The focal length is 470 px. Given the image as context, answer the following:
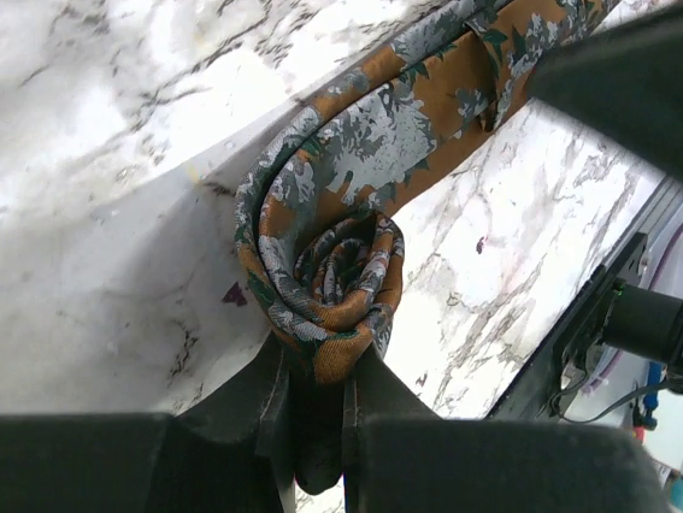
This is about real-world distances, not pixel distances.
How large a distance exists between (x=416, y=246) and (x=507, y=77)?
0.080 meters

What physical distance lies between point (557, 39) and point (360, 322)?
18.5 cm

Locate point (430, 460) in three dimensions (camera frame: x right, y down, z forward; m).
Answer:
(0.006, 0.014, 0.031)

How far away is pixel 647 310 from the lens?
41.3 cm

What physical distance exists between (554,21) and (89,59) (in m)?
0.202

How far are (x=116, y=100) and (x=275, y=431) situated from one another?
0.089 m

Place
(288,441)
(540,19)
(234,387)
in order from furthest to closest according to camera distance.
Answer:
(540,19)
(234,387)
(288,441)

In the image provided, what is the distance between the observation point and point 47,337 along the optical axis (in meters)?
0.115

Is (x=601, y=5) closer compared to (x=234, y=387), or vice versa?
(x=234, y=387)

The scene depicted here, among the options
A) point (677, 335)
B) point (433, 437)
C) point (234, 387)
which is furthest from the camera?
point (677, 335)

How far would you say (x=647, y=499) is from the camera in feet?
0.097

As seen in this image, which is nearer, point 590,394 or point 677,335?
point 677,335

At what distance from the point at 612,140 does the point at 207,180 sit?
0.431ft

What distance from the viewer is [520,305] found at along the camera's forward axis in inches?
12.54

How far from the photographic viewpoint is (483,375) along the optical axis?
307 mm

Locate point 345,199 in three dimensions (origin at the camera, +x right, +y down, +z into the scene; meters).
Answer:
(0.001, -0.019, 0.162)

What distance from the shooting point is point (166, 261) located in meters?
0.132

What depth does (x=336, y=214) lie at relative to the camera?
0.529ft

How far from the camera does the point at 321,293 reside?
133mm

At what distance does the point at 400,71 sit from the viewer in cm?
16.8

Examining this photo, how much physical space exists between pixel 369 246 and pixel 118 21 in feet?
0.304

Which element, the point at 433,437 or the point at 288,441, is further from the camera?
the point at 288,441

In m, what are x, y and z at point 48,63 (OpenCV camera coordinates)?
(-0.062, -0.041, 0.102)
